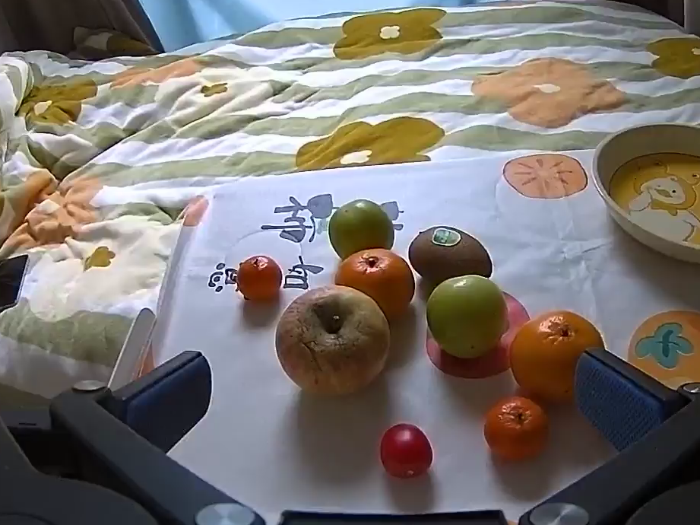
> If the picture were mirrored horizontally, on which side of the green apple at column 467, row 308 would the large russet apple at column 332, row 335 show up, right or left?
Right.
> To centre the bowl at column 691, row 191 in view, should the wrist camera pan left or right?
Right.
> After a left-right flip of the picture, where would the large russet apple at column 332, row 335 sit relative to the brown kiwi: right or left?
Right.
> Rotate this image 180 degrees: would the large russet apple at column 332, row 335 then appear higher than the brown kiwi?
Yes.
